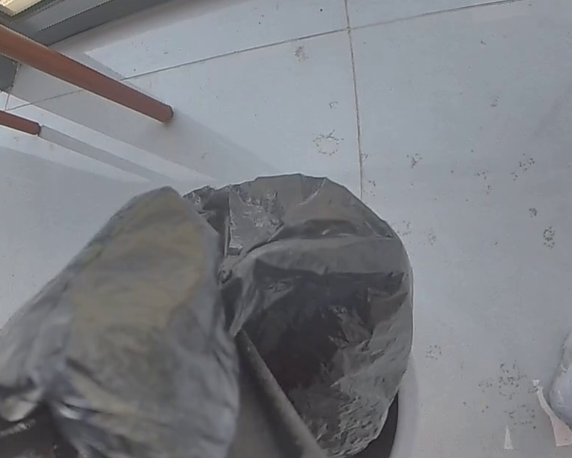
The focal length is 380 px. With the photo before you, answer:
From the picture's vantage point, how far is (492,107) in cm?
40.3

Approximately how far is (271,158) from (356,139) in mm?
109

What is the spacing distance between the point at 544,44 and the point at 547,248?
8.84 inches

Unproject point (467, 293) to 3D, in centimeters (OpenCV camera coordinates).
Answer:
(18.9, 7.2, 40.4)

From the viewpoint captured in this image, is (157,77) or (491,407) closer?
(491,407)

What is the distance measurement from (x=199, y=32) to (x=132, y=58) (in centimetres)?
14.0

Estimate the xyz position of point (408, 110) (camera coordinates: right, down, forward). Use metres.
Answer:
(0.146, -0.131, 0.433)

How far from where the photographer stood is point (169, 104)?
546 mm

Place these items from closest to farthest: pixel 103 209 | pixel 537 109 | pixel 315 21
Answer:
pixel 537 109 < pixel 315 21 < pixel 103 209

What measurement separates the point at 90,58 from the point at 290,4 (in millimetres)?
407

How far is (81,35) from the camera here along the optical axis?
638 mm

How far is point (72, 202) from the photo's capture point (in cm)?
60.1

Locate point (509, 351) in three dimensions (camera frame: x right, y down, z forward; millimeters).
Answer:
(231, 133, 386)

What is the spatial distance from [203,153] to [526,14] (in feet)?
1.489

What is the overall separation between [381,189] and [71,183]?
0.510 meters

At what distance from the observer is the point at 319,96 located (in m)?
0.470

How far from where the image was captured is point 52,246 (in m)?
0.610

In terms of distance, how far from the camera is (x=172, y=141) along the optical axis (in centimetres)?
53.8

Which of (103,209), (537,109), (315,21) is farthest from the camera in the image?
(103,209)

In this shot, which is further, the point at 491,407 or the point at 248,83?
the point at 248,83

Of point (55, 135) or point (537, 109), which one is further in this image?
point (55, 135)

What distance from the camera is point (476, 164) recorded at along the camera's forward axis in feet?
1.337

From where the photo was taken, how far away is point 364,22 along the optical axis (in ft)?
1.490
